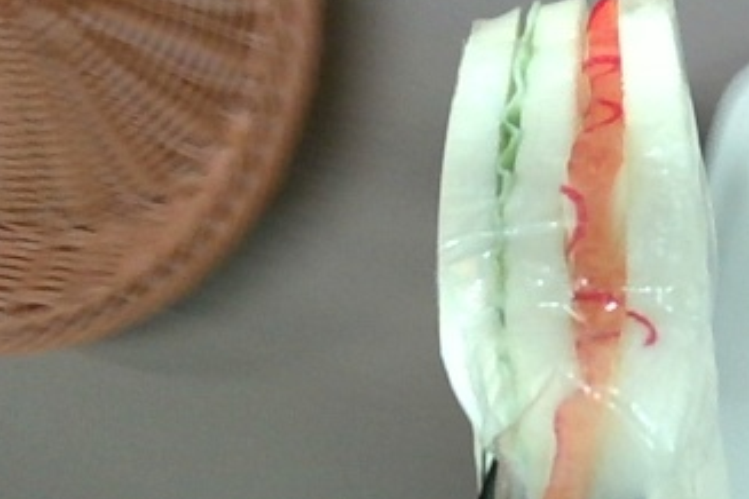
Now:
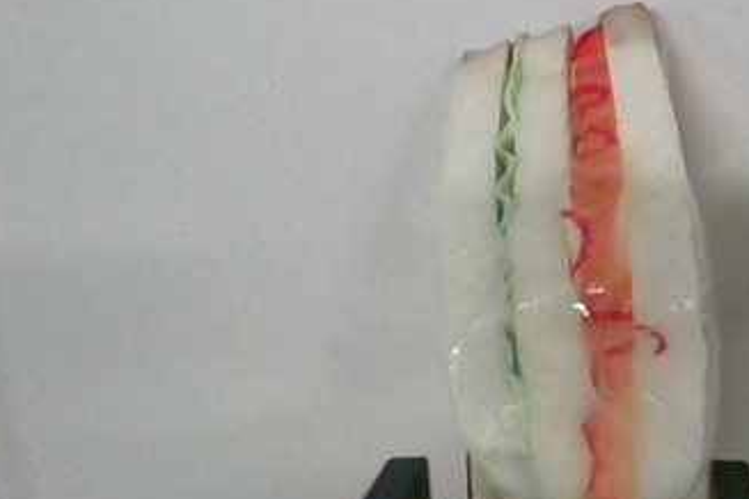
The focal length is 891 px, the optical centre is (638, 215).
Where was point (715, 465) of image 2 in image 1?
on the gripper
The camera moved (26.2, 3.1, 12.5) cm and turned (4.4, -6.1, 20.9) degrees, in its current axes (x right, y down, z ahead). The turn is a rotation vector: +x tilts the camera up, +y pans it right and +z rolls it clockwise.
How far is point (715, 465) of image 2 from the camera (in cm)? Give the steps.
Match in image 1: it moves with the camera, so can't triangulate
Depth by eye ≈ 15.1 cm
